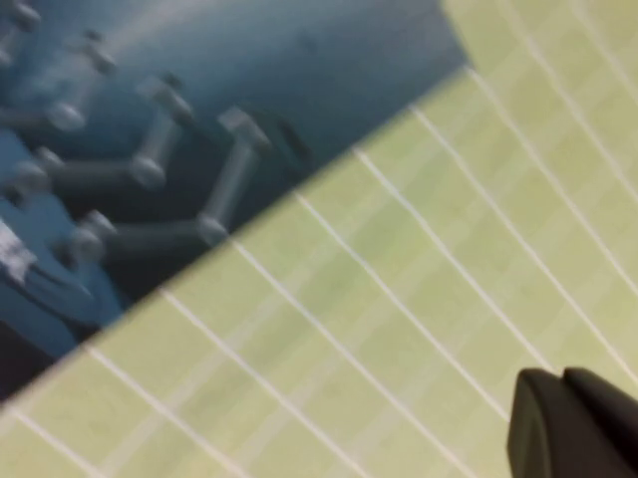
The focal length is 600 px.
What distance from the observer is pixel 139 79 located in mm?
276

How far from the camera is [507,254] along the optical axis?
35.3 cm

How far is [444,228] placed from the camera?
0.337 m

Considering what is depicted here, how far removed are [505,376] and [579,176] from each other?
0.129m

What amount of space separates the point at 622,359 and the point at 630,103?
0.531 feet

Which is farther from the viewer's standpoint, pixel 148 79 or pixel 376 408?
pixel 376 408

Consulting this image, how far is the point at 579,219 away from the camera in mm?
370

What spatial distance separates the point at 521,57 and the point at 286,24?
0.467 feet

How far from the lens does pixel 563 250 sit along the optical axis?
1.204ft

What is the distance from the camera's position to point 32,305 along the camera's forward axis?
26.3cm

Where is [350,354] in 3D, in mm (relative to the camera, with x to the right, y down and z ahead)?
(18, 54, 319)

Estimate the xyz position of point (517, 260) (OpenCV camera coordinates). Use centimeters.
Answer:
(11.7, 0.5, 35.5)

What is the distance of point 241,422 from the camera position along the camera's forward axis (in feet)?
0.981

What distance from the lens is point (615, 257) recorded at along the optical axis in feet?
1.250

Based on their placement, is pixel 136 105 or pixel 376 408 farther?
pixel 376 408

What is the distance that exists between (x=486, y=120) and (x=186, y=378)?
215 millimetres

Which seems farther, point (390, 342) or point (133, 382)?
point (390, 342)

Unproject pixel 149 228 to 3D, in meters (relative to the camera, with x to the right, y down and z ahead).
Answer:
(-0.078, -0.011, 0.280)

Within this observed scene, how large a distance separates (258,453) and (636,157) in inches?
11.49

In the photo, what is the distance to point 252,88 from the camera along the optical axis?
0.968ft

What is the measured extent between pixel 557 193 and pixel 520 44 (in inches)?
3.53
